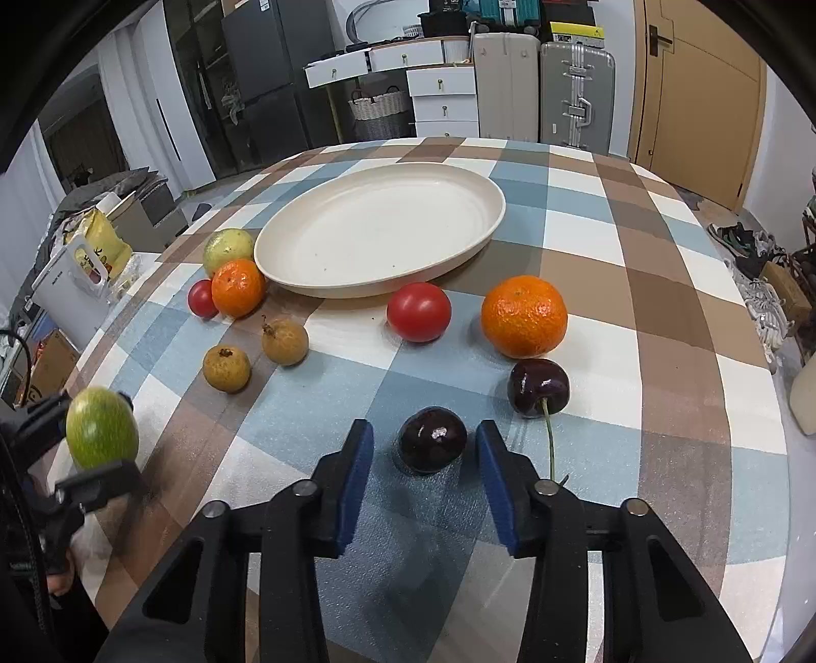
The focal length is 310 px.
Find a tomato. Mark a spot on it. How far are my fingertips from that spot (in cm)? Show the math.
Where the fingertips would meet: at (425, 440), depth ≈ 12.9 cm
Tomato: at (417, 311), depth ≈ 14.7 cm
Forward = object depth − fingertip depth = 14.7 − 12.9 = 1.8 cm
Right of the fingertips ≈ -0.4 cm
Down from the fingertips ≈ -5.6 cm
Total distance = √(forward² + right² + down²) = √(1.8² + (-0.4)² + (-5.6)²) = 5.9 cm
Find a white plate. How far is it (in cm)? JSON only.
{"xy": [381, 229], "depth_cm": 23.8}
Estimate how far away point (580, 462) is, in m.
0.12
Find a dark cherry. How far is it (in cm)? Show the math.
Pixel: (432, 438)
Edge pixels: (411, 416), (445, 466)
Size in the image = √((445 − 411)² + (466 − 416)²) = 60 px
Actual size ≈ 2.3 cm
Distance from the camera = focal length × actual size / size in the image = 310 × 2.3 / 60 = 11.9 cm
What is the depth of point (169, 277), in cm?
27.6
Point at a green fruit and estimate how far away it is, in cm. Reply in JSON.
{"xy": [228, 245], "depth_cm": 19.4}
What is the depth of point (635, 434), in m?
0.12
